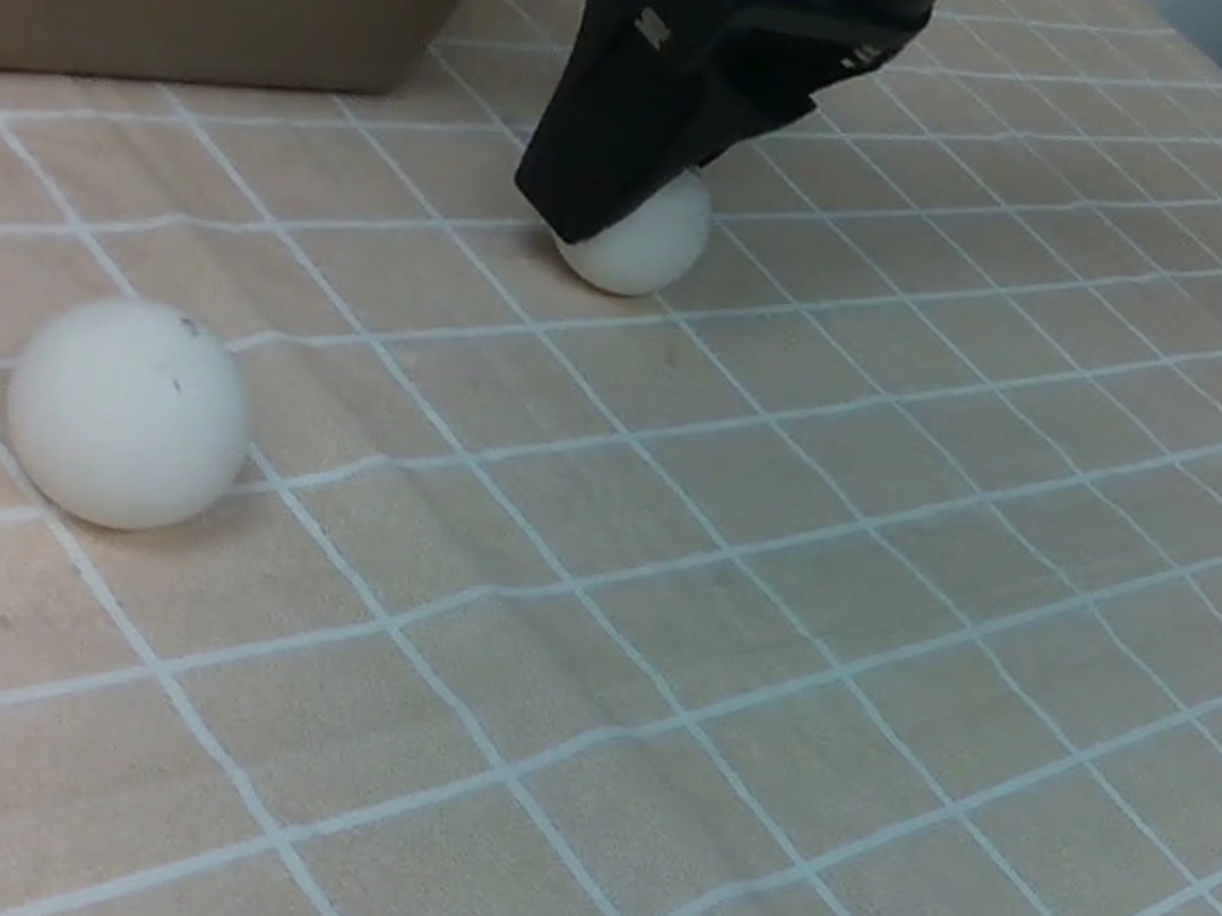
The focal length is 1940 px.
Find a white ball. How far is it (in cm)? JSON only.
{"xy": [123, 404], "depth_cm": 31.8}
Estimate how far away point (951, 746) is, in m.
0.41
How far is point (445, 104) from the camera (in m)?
0.51
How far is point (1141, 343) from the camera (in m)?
0.62
